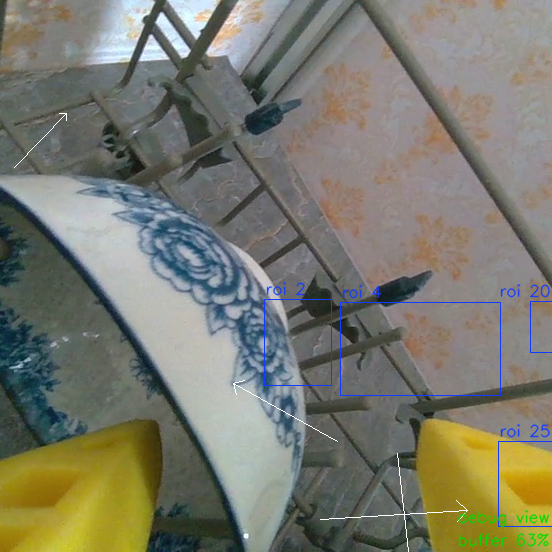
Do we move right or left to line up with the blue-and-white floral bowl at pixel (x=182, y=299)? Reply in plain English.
The blue-and-white floral bowl at pixel (x=182, y=299) is positioned to the gripper's left.
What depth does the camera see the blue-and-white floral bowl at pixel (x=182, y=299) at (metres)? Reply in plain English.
The estimated depth of the blue-and-white floral bowl at pixel (x=182, y=299) from the camera is 0.077 m.
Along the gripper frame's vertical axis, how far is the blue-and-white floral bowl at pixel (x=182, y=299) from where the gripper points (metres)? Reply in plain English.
From the hand camera's perspective, the blue-and-white floral bowl at pixel (x=182, y=299) is offset from the gripper centerline by 0.035 m up.
